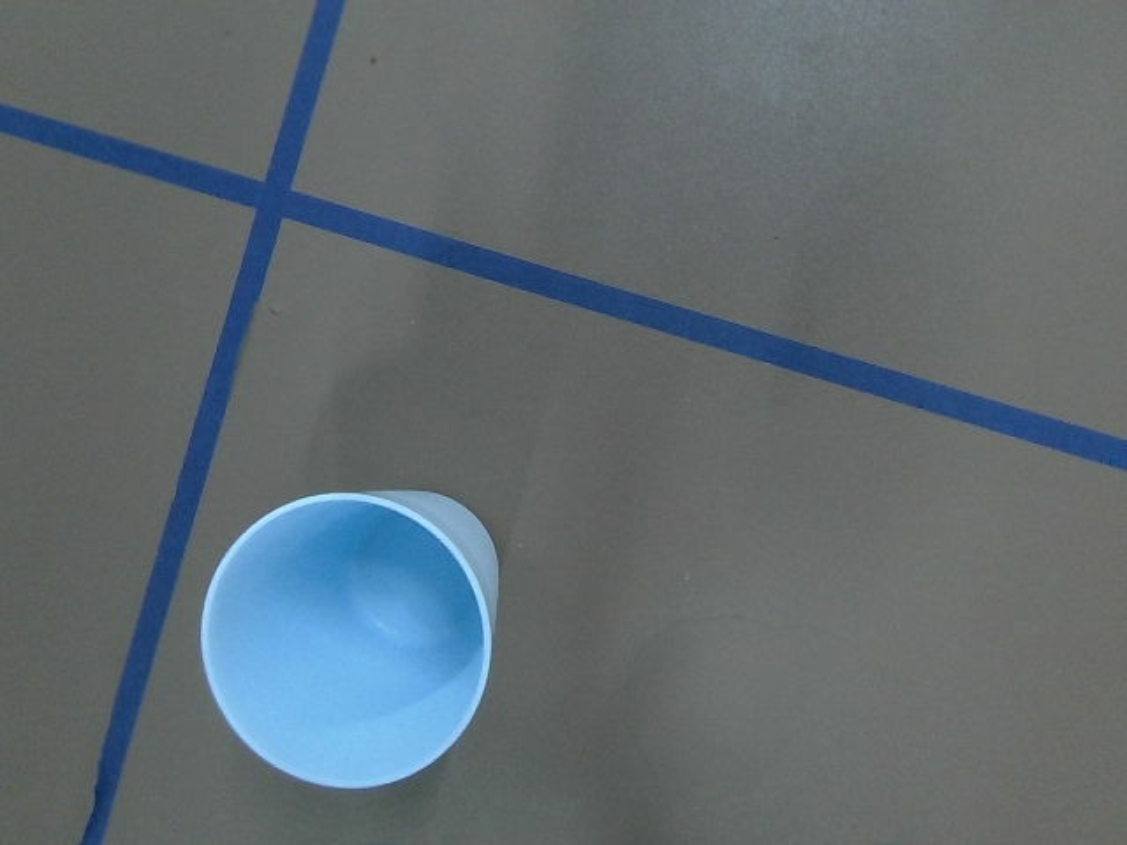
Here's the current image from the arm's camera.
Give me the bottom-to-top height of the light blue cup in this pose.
~7.9 centimetres.

